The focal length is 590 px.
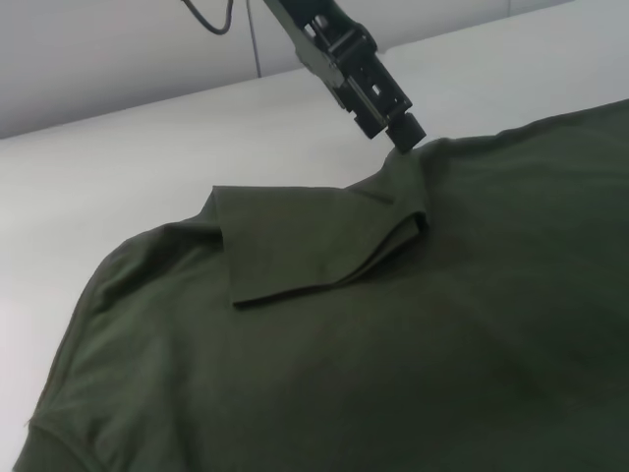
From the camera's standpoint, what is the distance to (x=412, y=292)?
353mm

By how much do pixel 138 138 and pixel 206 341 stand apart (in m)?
0.35

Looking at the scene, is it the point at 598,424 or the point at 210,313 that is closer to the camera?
the point at 598,424

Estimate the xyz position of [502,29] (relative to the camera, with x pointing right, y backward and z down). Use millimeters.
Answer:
(244, -802, -279)

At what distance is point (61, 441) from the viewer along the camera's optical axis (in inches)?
11.13

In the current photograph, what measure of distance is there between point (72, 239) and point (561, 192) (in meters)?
0.36

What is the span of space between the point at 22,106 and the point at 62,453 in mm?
518

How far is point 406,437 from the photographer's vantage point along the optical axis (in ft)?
0.88

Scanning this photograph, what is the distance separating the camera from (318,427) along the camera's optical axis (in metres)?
0.28

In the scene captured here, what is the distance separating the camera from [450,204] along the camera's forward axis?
433mm

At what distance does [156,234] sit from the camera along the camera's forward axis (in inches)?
16.12

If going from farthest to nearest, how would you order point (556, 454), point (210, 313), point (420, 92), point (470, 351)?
point (420, 92) > point (210, 313) > point (470, 351) > point (556, 454)

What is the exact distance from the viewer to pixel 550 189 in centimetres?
43.5

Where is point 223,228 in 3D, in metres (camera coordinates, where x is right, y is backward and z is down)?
(-0.068, -0.421, -0.007)

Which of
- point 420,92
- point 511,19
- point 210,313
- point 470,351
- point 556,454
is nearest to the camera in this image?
point 556,454

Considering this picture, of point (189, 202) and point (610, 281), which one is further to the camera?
point (189, 202)

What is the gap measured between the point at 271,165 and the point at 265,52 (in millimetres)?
283

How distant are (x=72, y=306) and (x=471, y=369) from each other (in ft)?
0.83

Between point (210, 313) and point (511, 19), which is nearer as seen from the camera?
point (210, 313)

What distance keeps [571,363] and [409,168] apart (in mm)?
181

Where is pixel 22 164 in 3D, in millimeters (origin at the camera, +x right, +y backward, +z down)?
(-292, -590, -72)

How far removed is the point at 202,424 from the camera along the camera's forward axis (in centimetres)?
28.4

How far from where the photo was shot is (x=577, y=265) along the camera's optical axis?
358 mm
